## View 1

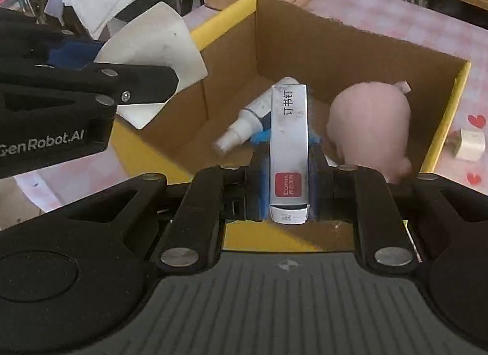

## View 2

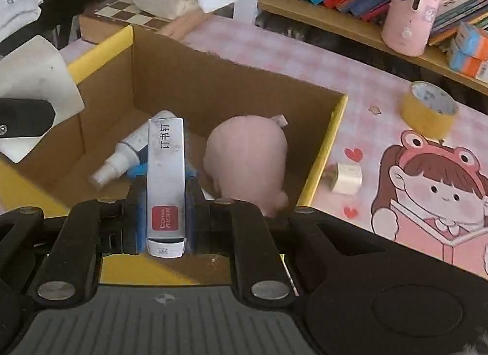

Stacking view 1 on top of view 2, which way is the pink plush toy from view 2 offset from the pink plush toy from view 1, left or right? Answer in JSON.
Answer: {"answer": "left"}
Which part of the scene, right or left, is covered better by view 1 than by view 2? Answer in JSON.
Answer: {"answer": "left"}
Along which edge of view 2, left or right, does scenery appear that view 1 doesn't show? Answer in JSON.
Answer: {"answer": "right"}
